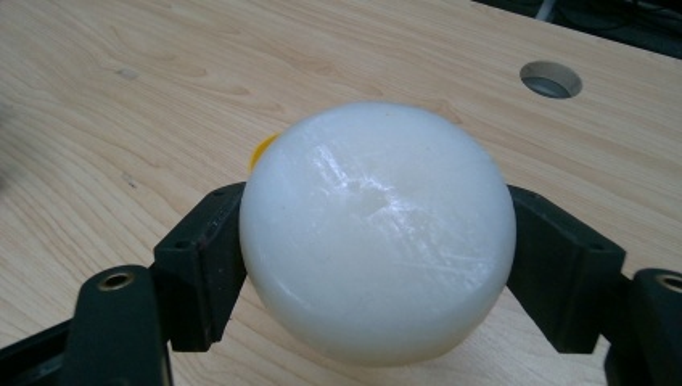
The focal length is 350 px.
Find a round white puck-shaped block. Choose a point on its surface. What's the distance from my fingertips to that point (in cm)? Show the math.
Where the fingertips would meet: at (368, 213), depth ≈ 11.2 cm
Round white puck-shaped block: at (377, 222), depth ≈ 7.2 cm
Forward = object depth - fingertip depth = 7.2 - 11.2 = -4.0 cm
Right of the fingertips ≈ -0.1 cm
Down from the fingertips ≈ 0.0 cm
Total distance = sqrt(forward^2 + right^2 + down^2) = sqrt((-4.0)^2 + (-0.1)^2 + 0.0^2) = 4.0 cm
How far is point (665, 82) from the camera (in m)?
0.292
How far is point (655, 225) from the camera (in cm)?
21.7
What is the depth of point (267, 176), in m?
0.080
